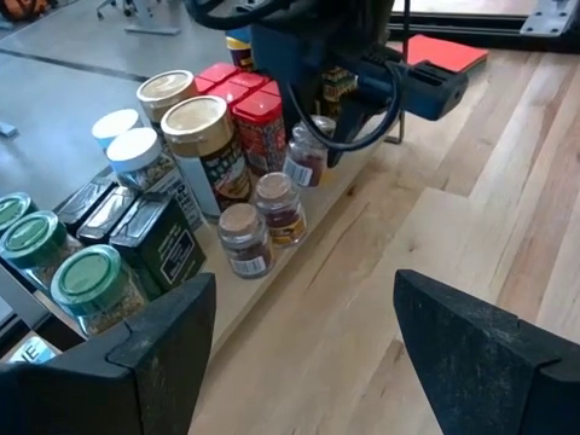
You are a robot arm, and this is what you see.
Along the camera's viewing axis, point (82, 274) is 9 in out.
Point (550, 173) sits 17 in from the camera.
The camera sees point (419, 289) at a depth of 4 in.
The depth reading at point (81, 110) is 105 in.
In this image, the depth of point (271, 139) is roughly 15 in.
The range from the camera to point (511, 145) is 18 in.
